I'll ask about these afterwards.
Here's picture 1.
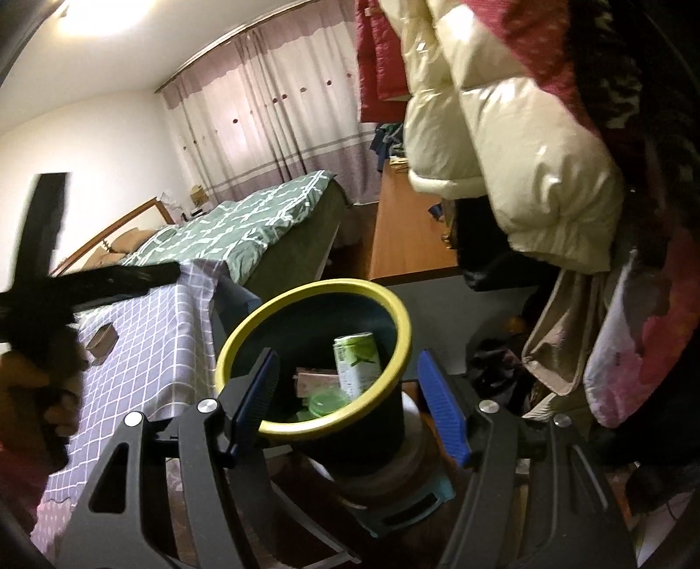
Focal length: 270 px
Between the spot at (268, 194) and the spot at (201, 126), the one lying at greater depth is the spot at (201, 126).
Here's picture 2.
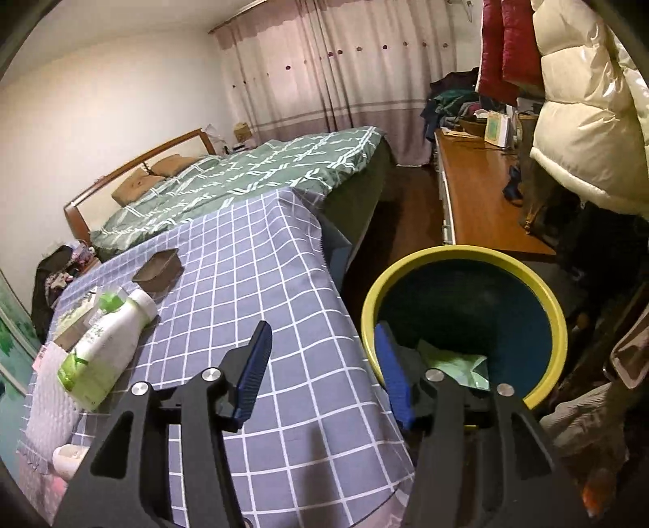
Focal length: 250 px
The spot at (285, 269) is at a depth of 0.26 m.
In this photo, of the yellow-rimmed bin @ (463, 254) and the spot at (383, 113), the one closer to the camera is the yellow-rimmed bin @ (463, 254).
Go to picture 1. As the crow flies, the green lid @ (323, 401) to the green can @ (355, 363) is 0.07 m.
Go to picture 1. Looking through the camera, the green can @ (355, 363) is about 0.35 m away.
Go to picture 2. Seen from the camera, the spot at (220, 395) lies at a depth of 0.07 m.
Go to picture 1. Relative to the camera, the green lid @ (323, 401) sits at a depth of 0.35 m.
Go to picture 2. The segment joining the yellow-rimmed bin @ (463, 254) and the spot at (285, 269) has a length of 0.23 m.
